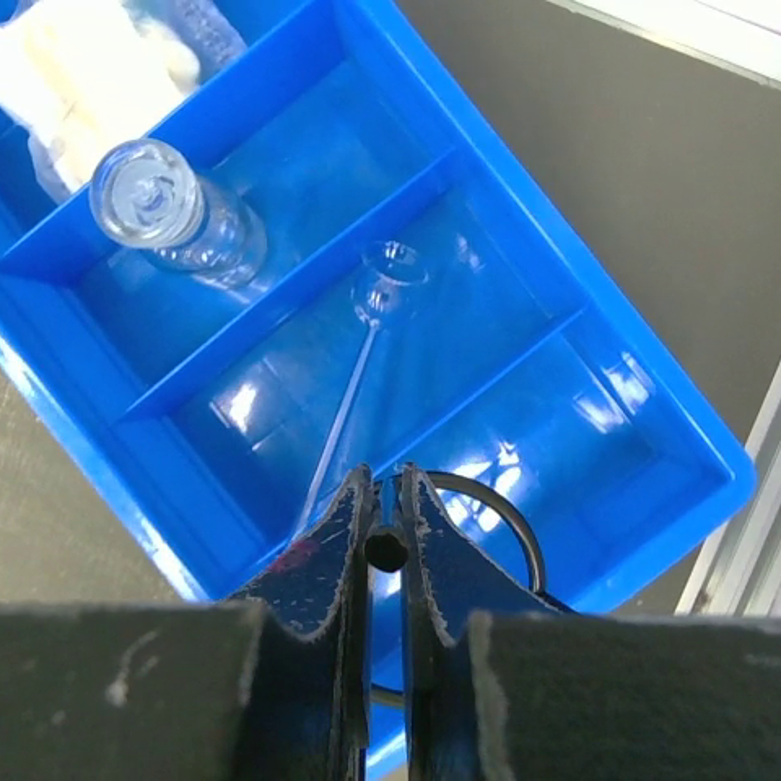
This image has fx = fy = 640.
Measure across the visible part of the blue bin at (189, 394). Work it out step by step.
Physical span ≈ 19.4 cm
Opposite edges: (69, 448), (483, 122)
Span in pixels = √((483 − 69)² + (448 − 122)²) = 527 px
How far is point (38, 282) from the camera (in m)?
0.290
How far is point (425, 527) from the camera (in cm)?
10.4
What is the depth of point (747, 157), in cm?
30.9
